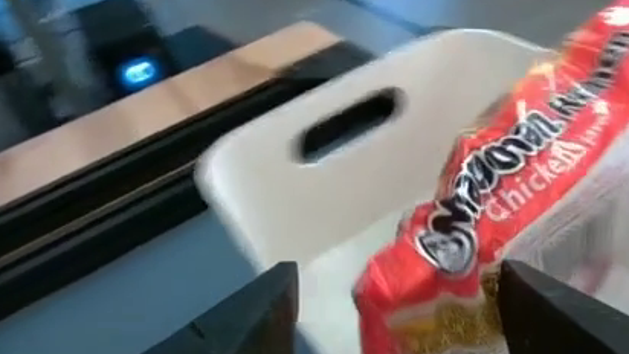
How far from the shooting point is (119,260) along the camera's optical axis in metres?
0.27

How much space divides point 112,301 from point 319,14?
7.983 ft

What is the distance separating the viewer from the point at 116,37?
5.217ft

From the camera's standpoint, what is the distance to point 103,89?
1.64 m

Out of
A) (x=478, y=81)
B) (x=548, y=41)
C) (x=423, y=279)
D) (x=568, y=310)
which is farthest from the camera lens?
(x=548, y=41)

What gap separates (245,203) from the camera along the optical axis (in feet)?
0.61

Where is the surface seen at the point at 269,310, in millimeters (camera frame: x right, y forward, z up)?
(-7, 81, -22)

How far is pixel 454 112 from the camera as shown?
0.21 metres

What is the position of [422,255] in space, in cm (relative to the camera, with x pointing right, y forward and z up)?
(2.3, 10.3, -1.7)

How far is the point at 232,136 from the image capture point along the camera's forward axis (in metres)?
0.19

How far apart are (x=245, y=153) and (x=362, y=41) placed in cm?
211.3

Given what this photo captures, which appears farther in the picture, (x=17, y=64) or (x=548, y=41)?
(x=17, y=64)

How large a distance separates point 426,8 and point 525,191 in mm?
2415

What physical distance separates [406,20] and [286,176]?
224.2 centimetres

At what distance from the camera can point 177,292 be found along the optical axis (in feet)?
0.79

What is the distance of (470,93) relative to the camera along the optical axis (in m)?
0.21

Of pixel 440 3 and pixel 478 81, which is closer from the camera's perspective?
pixel 478 81
